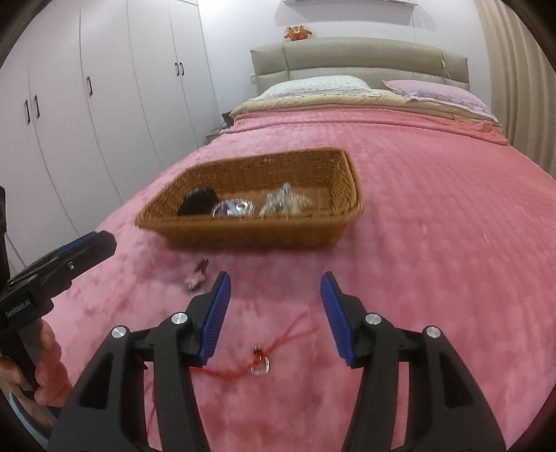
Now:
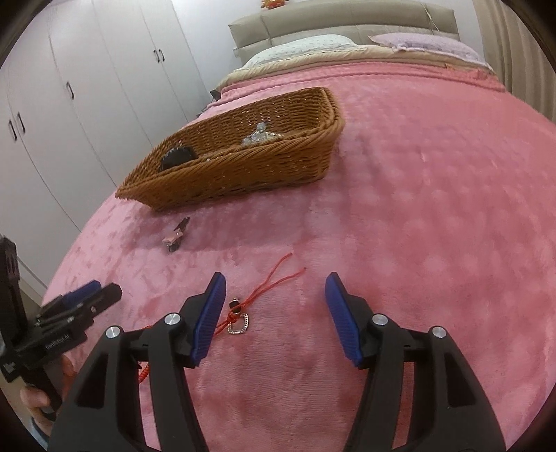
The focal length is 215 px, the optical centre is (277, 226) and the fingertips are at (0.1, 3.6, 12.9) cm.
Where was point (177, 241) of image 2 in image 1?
[199, 285]
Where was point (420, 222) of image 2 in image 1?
[414, 293]
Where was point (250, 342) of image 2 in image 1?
[270, 382]
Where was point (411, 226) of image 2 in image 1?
[406, 296]
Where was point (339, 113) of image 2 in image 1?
[360, 190]
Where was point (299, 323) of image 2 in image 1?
[312, 369]
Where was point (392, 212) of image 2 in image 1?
[392, 282]
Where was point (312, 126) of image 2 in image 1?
[330, 191]
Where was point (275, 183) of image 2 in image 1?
[294, 244]
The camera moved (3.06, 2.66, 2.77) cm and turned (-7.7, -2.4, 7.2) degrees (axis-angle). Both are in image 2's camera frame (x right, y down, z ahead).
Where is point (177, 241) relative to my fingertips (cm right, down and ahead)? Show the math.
Match in image 1: (199, 285)
Lens distortion: small
Corrected for the turn = (199, 285) rotated by (7.7, 2.4, -7.2) degrees = (217, 263)
Shift in x = 217 - 177 = 40 px
Pixels from centre = 217 - 277 = -60 px
Depth = (focal length * move right - pixels from centre * move ahead) / shift = (215 * 3.06 - (-60) * 2.77) / 40 = (657.9 - (-166.2)) / 40 = 824.1 / 40 = 20.6 cm
Right of the camera: about -10.3 cm
Down from the camera: about 1.6 cm
Offset = (right, down, depth) - fingertips = (-10.3, 1.6, 20.6) - (0.1, 3.6, 12.9) = (-10.4, -2.0, 7.7) cm
Between the fingers? no
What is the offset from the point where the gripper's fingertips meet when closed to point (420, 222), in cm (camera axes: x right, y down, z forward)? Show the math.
Match in image 1: (414, 293)
Lens distortion: too large to triangulate
Depth: about 13.7 cm
Right of the camera: about 10.9 cm
Down from the camera: about -0.4 cm
Offset = (right, down, depth) - fingertips = (10.9, -0.4, 13.7) - (0.1, 3.6, 12.9) = (10.8, -4.0, 0.8) cm
Between the fingers? no
